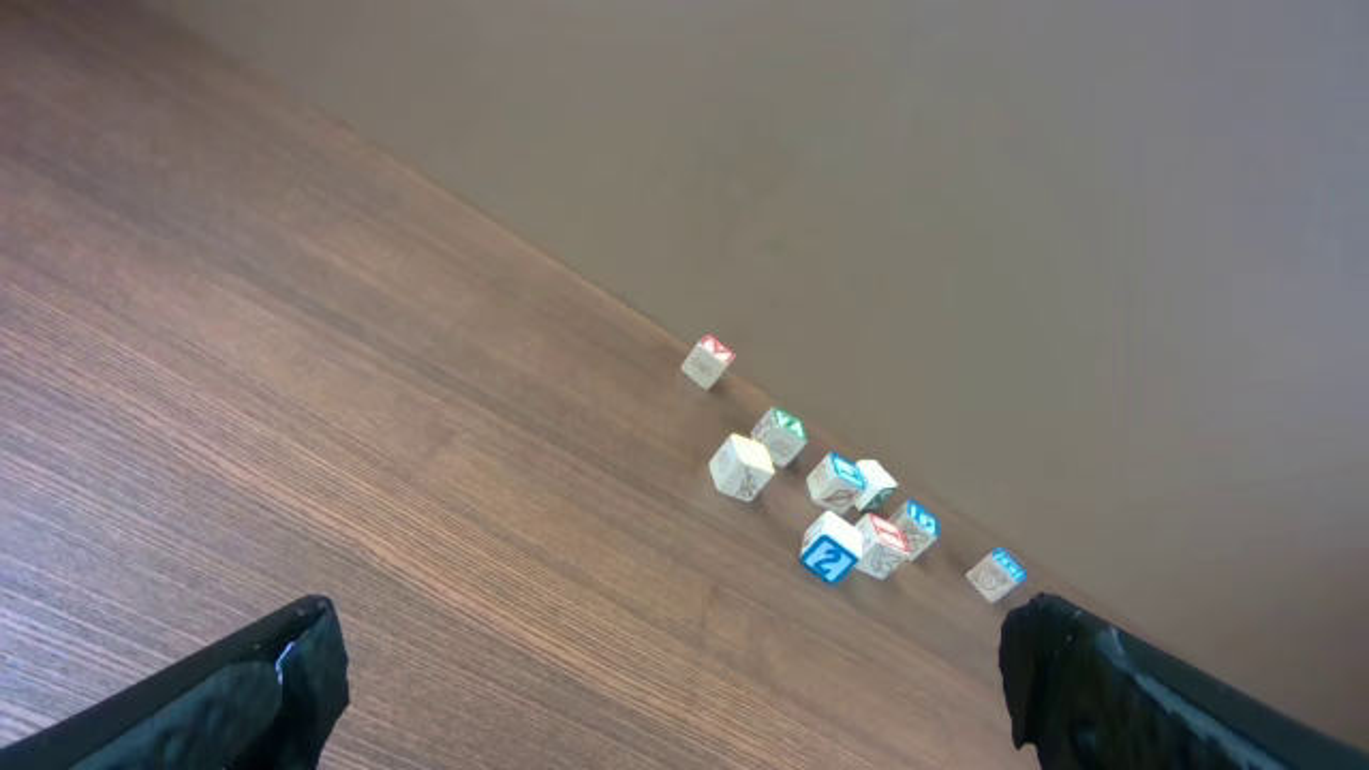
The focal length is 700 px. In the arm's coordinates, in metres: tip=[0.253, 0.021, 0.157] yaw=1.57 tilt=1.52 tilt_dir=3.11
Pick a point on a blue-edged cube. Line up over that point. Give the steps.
Blue-edged cube: at (835, 546)
Spot straight below the gripper: below the image
Gap right in the image ≈ 0.209 m
Gap up in the image ≈ 0.274 m
Image right, in the arm's axes = (cos(yaw), sin(yaw)) = (cos(1.57), sin(1.57)) = (0.001, 1.000)
Image up, in the arm's axes = (-sin(yaw), cos(yaw)) = (-1.000, 0.001)
Move = gap right · image right + gap up · image up = 0.209 · (0.001, 1.000) + 0.274 · (-1.000, 0.001) = (-0.274, 0.209) m
Target = tip + move = (0.253, 0.021) + (-0.274, 0.209) = (-0.021, 0.230) m
Distance to move = √((-0.274)² + 0.209²) = 0.345 m
Lined up to begin with (within 0.02 m)? 0.345 ≥ 0.02, so no
